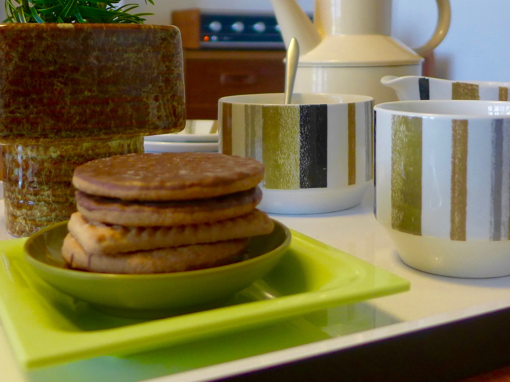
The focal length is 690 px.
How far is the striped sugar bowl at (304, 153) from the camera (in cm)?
44.7
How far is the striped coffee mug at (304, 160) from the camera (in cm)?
44.7
